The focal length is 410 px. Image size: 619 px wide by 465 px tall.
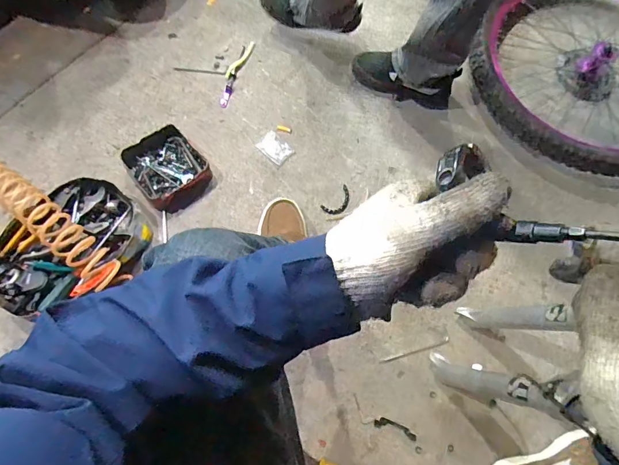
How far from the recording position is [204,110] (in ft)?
3.225

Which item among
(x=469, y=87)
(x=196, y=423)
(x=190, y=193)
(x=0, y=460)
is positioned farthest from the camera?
(x=469, y=87)

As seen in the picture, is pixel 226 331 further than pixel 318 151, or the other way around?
pixel 318 151

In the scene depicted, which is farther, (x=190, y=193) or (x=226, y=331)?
(x=190, y=193)

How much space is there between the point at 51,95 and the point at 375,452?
3.464ft

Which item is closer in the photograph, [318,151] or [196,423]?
[196,423]

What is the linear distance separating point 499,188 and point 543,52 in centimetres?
107.2

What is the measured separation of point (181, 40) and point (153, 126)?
9.74 inches

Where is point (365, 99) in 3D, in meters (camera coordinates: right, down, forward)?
(0.142, -0.341, 1.039)

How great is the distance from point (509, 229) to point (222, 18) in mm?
1038

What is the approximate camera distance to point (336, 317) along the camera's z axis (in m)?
0.276

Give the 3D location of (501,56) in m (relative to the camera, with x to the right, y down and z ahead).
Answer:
(0.504, -0.462, 1.065)

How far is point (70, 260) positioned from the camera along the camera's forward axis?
778 millimetres

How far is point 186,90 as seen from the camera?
0.992 m

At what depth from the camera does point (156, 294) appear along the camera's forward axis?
11.71 inches

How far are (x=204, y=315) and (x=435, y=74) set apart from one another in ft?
2.825

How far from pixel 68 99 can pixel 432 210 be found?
99.9 cm

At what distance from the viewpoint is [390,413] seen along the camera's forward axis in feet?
2.705

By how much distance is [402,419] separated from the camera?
81.6 centimetres

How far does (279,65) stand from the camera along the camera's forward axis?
3.461 ft

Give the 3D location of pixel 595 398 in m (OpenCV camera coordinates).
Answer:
(0.168, 0.098, 0.239)

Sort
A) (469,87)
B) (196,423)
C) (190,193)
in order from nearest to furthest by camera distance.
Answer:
1. (196,423)
2. (190,193)
3. (469,87)

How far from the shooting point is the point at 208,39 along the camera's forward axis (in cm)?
103.1
